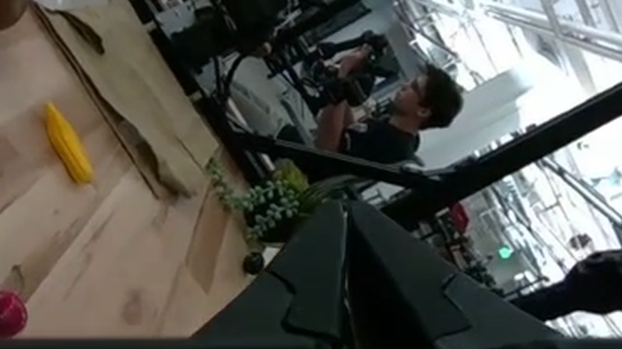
Prompt: How far away from the viewer does the spot at (523, 154) sit?
Response: Approximately 77 cm.

Prompt: What distance separates the spot at (582, 68) from the camera?
Response: Approximately 415 cm.

Prompt: Give me the depth of the spot at (9, 120).
Response: Approximately 36 cm.

Prompt: How far is the spot at (58, 314) from me, looking through this camera?
Response: Approximately 32 cm.

